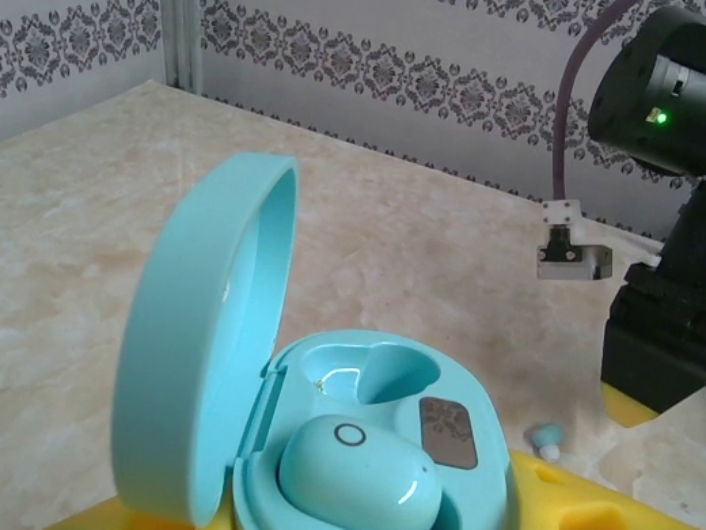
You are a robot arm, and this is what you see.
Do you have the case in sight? yes
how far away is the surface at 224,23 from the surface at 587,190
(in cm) 53.5 centimeters
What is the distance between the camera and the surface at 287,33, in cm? 72.2 centimeters
